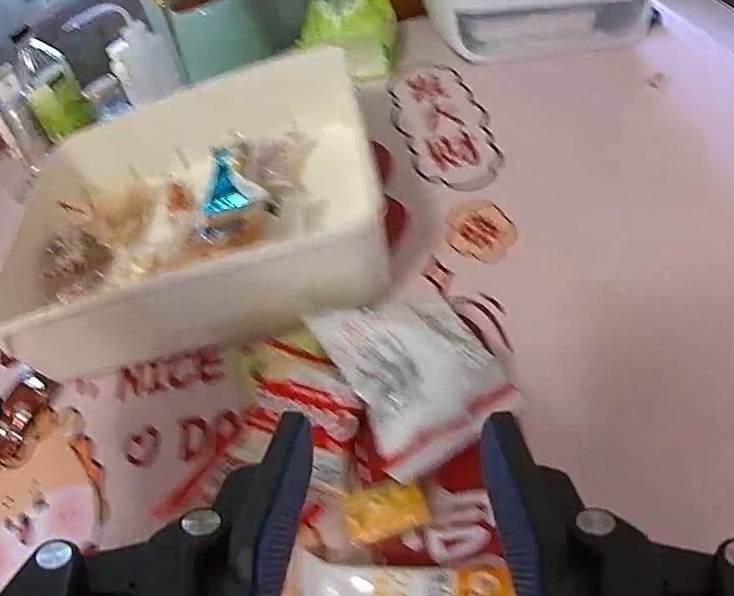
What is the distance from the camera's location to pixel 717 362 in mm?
264

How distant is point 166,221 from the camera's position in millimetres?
449

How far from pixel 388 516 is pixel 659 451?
0.512 feet

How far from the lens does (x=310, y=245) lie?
274mm

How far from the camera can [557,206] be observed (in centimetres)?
36.6

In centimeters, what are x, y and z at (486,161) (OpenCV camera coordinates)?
(10.0, -11.5, 41.1)

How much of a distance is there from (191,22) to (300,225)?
0.331 metres

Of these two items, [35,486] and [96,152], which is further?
[96,152]

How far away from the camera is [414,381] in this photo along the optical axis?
0.825 feet

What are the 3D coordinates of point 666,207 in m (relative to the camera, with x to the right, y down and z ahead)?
(0.233, -0.071, 0.344)

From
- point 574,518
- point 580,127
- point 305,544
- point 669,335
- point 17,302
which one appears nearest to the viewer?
point 574,518

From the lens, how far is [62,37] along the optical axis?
0.568m

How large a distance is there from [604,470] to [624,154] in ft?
0.903

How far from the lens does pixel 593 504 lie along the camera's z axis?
0.238 meters

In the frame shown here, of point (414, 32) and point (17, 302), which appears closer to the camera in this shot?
point (17, 302)

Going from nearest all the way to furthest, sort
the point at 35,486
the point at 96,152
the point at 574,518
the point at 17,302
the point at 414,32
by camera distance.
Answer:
the point at 574,518 < the point at 35,486 < the point at 17,302 < the point at 96,152 < the point at 414,32

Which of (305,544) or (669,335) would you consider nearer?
(305,544)

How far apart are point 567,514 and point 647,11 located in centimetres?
59.4

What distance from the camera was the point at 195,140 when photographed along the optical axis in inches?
18.40

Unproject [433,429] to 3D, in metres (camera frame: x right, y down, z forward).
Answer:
(0.033, 0.065, 0.246)

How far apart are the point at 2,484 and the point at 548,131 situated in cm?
56.2

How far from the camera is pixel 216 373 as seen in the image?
340 mm

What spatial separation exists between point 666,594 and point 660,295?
0.288m
